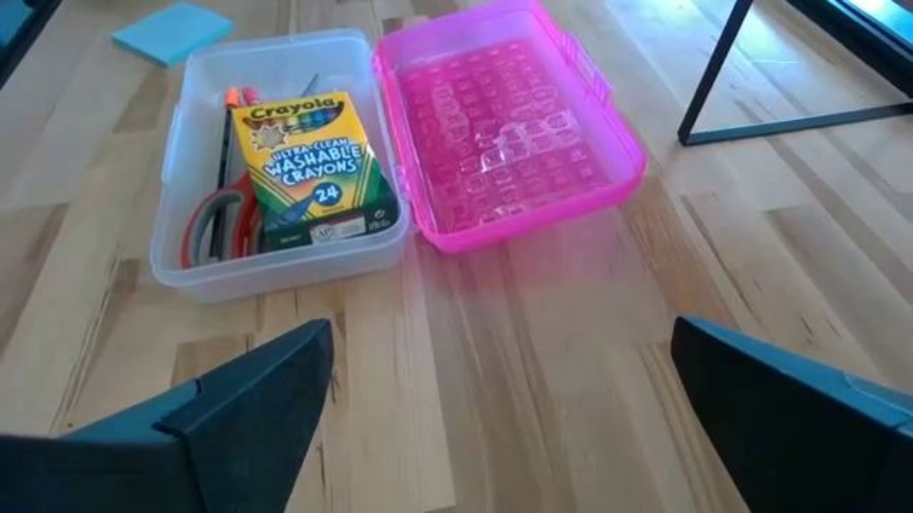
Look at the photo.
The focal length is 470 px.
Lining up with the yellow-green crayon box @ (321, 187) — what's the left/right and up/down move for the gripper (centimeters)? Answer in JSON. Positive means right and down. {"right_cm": -8.9, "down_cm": -0.3}
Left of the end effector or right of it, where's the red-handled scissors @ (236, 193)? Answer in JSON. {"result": "left"}
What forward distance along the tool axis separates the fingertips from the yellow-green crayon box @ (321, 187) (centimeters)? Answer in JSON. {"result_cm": 15.5}
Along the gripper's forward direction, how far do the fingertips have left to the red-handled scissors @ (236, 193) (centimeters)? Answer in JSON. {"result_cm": 17.9}
